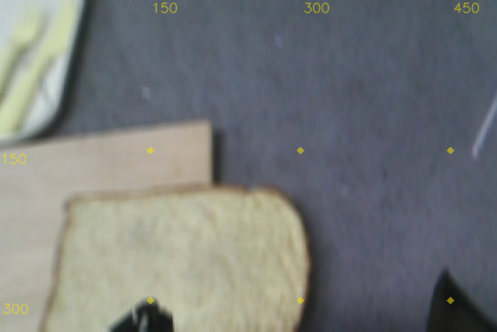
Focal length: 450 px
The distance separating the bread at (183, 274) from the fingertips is 15.0 centimeters.
